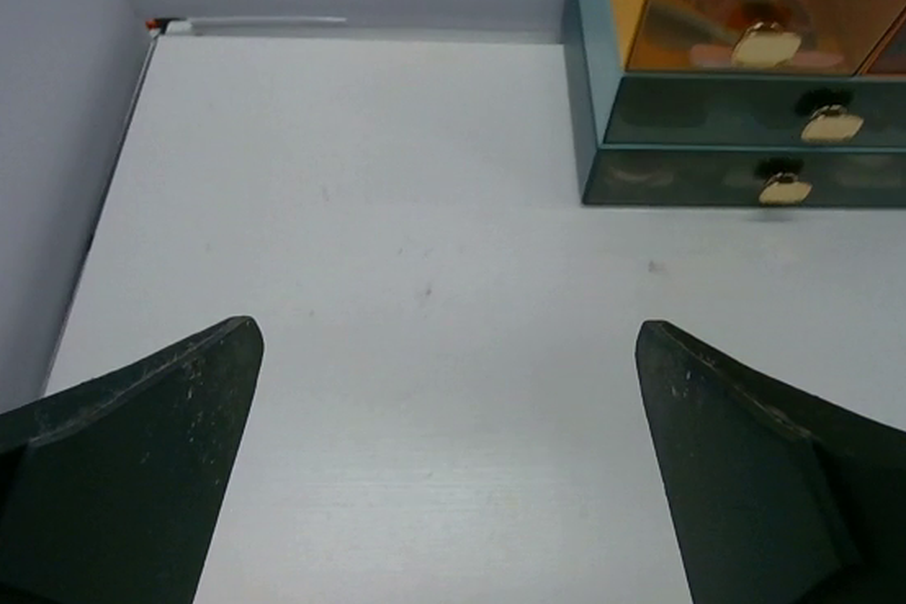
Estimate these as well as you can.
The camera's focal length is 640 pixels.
- How far from the camera would you say the shiny gold knob at (764,46) is (inches)?
= 15.2
- Before I pick it up, is the shiny gold knob at (764,46) wider than 3 in?
= No.
